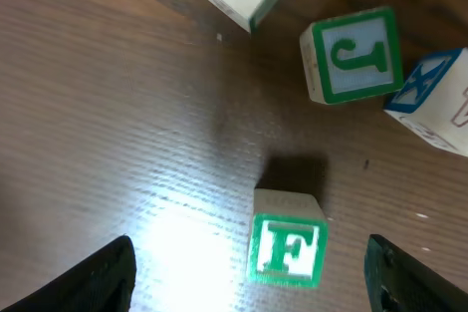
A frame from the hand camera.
If a cover slid in from the right edge of the image, would the green-faced cube at 351,51 be hidden after or before the pale block at 457,103? Answer: after
If the gripper is at the image centre, which way, right or left, must it move in the image to reach the pale block at 457,103? Answer: right
